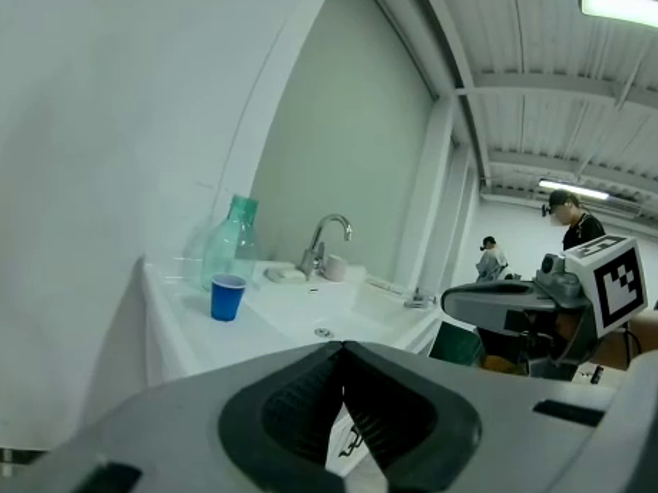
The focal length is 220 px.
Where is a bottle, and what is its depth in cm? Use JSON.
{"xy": [230, 251], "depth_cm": 47.1}
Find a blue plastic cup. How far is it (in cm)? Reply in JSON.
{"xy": [227, 284], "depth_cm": 37.7}
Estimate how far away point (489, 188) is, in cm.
396.7
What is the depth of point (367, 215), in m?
1.44
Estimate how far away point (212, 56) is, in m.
0.42
